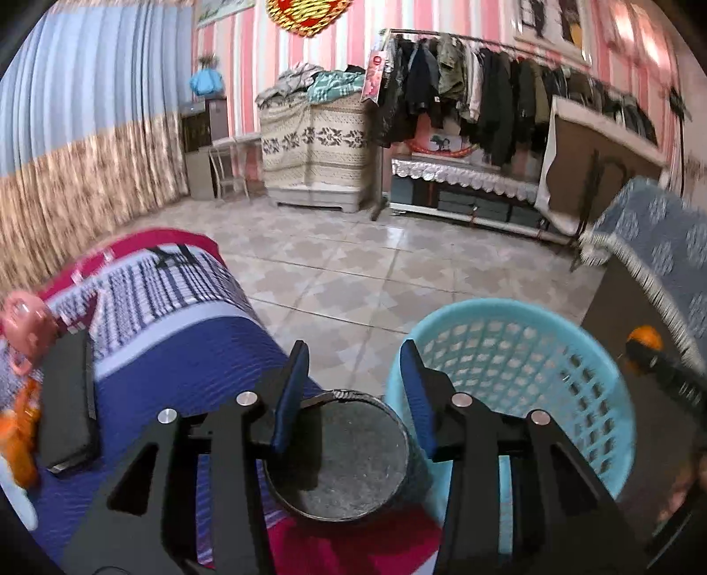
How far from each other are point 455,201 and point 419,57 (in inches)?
39.38

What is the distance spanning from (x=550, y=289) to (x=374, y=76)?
158.9cm

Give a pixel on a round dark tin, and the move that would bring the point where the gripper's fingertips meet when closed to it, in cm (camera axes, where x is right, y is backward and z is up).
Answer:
[345,460], offset (-0.2, 5.8, -2.1)

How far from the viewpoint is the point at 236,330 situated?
231mm

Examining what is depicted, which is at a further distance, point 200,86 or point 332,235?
point 200,86

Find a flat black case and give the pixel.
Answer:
[66, 398]

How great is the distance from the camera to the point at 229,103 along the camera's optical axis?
208.6 cm

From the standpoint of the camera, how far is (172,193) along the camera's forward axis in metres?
2.277

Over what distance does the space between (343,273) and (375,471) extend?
1.196 meters

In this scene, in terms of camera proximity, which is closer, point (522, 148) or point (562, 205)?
point (562, 205)

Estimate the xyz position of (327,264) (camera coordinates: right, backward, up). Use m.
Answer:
(-0.123, -1.319, 0.083)

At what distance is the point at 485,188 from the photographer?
159.4 cm

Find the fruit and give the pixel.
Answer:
(643, 338)

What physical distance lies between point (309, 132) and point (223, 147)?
3.229 ft

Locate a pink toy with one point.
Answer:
(24, 322)

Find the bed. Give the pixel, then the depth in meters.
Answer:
(185, 367), 0.181 meters

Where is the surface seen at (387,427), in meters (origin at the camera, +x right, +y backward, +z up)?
(0.011, -0.081, -0.048)

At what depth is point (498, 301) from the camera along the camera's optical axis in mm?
266

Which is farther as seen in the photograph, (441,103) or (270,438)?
(441,103)

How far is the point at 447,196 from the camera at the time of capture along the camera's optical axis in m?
1.719

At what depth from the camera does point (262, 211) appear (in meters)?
1.982

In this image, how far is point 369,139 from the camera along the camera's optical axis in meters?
1.711
